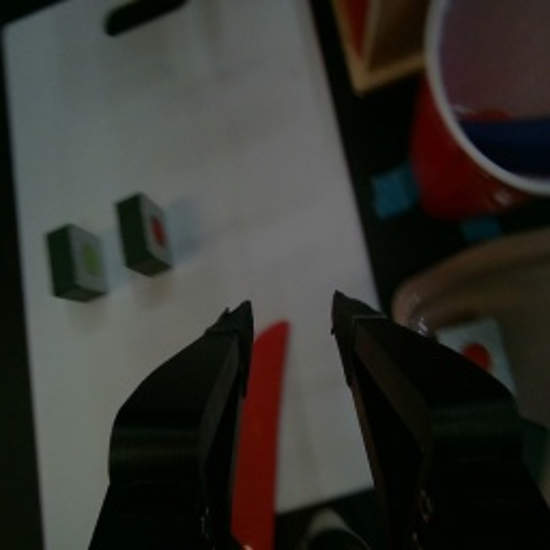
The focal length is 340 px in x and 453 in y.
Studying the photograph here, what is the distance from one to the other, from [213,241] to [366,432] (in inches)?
7.01

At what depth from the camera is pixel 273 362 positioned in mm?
242

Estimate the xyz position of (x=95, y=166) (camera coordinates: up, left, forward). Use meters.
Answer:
(0.070, 0.155, 0.284)

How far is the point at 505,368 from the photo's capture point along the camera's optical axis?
8.70 inches

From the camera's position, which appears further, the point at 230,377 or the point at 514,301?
the point at 514,301

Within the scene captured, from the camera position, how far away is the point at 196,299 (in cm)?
25.6

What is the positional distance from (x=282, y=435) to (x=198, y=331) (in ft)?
0.273

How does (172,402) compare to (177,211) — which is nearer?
(172,402)

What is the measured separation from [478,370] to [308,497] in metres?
0.176

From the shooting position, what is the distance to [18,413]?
263 mm

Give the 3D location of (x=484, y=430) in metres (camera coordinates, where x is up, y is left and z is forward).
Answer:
(-0.025, -0.044, 0.071)

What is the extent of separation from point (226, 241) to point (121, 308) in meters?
0.093

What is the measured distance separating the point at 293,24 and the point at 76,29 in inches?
7.93

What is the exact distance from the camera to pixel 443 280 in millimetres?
225

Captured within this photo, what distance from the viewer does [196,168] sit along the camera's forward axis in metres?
0.271

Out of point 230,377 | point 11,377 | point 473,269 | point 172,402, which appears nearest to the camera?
point 172,402

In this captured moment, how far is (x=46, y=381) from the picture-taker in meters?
0.264

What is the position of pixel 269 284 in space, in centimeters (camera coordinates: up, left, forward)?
(-0.5, 0.6, 25.1)

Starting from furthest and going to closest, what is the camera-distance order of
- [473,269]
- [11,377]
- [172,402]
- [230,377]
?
[11,377] → [473,269] → [230,377] → [172,402]

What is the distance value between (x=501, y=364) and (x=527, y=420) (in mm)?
29

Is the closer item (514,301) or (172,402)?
(172,402)

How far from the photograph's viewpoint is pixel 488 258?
218mm

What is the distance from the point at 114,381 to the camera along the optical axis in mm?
256
